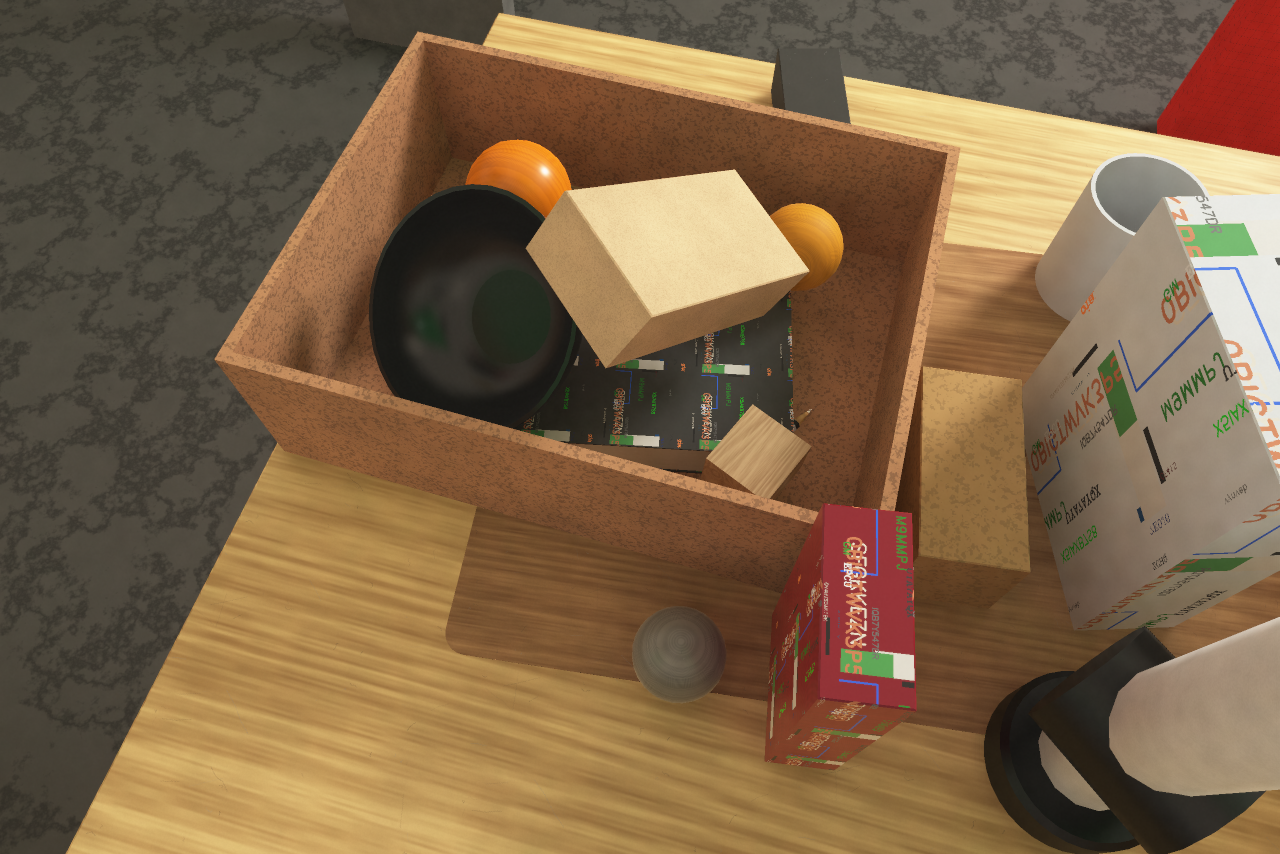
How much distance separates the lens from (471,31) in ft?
6.36

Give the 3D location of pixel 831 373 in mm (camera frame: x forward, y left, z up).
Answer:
(667, -141, 39)

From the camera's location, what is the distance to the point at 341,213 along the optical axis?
61.5 centimetres

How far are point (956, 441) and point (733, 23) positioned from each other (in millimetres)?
1775

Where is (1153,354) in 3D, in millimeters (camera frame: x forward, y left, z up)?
(483, -275, 39)

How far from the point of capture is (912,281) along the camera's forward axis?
2.030 ft

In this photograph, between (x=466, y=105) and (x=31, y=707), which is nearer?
(x=466, y=105)

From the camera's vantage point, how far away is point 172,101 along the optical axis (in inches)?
76.63

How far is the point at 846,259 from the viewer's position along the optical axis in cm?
71.7

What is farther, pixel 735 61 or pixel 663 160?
pixel 735 61

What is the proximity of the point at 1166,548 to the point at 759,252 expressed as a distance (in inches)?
10.93

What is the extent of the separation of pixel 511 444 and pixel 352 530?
0.551 ft

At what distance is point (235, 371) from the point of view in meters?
0.54

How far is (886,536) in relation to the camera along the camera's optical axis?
0.42 meters

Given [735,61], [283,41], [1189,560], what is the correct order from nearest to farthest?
[1189,560] → [735,61] → [283,41]

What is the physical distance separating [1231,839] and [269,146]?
194.4 cm

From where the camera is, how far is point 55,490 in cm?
151.3
